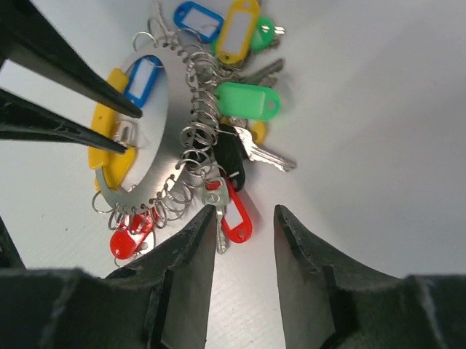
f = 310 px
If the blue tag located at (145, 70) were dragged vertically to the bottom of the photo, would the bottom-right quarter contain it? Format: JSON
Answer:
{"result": "no"}
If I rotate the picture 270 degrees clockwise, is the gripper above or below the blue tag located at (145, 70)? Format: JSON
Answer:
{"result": "above"}
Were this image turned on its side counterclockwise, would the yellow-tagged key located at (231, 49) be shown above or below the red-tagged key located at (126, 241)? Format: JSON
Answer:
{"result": "above"}
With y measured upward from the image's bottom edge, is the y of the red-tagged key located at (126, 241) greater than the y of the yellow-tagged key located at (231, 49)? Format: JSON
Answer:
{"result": "no"}
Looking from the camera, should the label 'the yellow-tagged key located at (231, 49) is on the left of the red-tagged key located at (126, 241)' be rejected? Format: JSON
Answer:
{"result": "yes"}
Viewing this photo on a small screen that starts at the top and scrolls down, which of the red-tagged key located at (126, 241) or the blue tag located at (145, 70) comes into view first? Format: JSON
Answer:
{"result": "the blue tag"}
